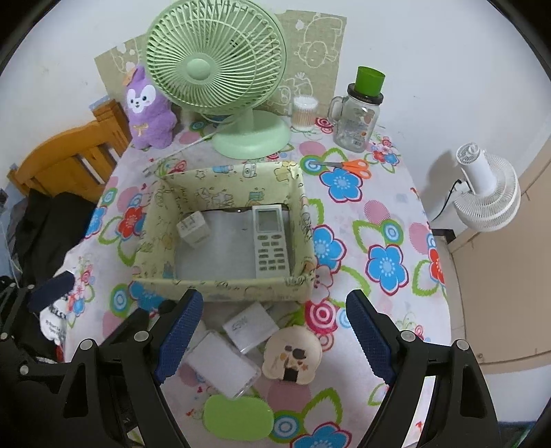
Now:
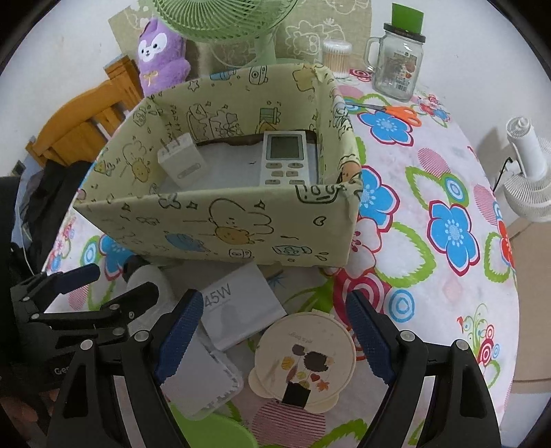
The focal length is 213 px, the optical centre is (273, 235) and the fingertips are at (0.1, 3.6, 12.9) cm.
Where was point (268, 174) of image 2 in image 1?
[259, 244]
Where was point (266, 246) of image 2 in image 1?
[266, 296]
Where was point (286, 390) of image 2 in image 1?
[284, 372]
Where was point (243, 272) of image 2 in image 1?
[252, 308]
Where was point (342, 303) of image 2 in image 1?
[310, 319]
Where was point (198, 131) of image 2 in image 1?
[202, 205]
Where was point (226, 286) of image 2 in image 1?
[243, 318]
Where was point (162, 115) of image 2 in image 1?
[173, 192]
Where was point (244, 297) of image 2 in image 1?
[255, 323]
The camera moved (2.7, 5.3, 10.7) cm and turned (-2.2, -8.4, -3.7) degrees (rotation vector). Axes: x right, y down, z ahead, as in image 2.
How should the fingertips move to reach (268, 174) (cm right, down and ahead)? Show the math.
In image 1: (259, 244)
Lens distortion: small
Without the rotation = (259, 244) rotated by (2.2, 8.4, 3.7) degrees = (290, 236)
Parallax in y = 236 - 174 = 62 px
Pixels from centre = 236 - 235 = 1 px
Depth = (focal length * move down - pixels from centre * move ahead) / parallax = (213 * 5.3 - 1 * 10.7) / 62 = (1128.9 - 10.7) / 62 = 1118.2 / 62 = 18.0 cm
Right of the camera ~ -0.5 cm
Down from the camera ~ -5.4 cm
Offset = (right, down, depth) - fingertips = (-0.5, -5.4, 18.0) - (0.1, 3.6, 12.9) = (-0.6, -9.0, 5.1) cm
Between the fingers? no
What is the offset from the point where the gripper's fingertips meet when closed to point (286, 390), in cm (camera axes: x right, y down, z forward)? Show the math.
In image 1: (284, 372)
Lens distortion: too large to triangulate
Estimated depth ~ 12.2 cm
Right of the camera ~ 0.9 cm
Down from the camera ~ 11.0 cm
Offset = (right, down, depth) - fingertips = (0.9, 11.0, 12.2) - (0.1, 3.6, 12.9) = (0.8, 7.4, -0.7) cm
Between the fingers? no
